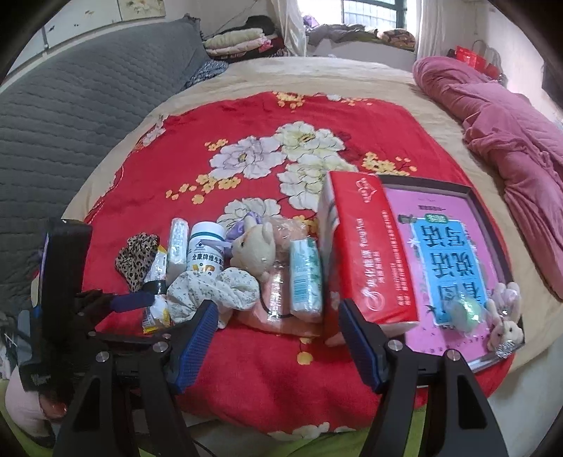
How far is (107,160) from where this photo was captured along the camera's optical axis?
542 millimetres

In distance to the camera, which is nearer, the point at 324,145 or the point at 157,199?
the point at 157,199

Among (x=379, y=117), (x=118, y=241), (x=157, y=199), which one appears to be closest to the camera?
(x=118, y=241)

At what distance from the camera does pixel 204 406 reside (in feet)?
0.590

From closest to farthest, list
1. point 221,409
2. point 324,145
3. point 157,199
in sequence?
point 221,409
point 157,199
point 324,145

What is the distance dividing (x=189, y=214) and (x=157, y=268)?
0.381 feet

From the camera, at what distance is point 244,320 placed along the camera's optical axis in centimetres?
22.3

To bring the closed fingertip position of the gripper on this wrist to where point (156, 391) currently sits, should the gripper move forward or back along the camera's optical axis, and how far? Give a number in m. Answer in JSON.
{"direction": "back", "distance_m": 0.078}

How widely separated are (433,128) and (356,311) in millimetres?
712

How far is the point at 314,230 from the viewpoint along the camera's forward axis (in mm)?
292

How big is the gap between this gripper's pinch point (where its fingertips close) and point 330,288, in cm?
7.5

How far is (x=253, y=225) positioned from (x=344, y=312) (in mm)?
158

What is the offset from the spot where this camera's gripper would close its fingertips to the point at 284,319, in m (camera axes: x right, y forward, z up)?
(0.004, 0.089, -0.041)

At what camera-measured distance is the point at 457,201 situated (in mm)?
295

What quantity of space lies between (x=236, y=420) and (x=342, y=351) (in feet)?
0.461

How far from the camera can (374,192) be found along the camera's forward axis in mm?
216

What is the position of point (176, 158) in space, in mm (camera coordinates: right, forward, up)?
(-246, 444, 208)

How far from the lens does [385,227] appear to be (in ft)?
0.625

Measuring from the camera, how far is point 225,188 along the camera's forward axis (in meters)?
0.360

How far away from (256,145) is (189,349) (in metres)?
0.442

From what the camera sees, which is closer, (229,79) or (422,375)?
(422,375)

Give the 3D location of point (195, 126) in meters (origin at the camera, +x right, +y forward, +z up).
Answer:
(-0.246, 0.526, 0.348)

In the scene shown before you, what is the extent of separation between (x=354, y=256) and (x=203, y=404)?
220mm

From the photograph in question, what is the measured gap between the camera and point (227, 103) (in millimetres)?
552

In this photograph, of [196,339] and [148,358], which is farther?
[196,339]

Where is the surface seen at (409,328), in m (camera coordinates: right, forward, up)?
(0.117, 0.159, -0.075)

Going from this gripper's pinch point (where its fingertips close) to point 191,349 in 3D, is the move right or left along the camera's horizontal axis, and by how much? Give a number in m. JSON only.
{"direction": "left", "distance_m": 0.039}
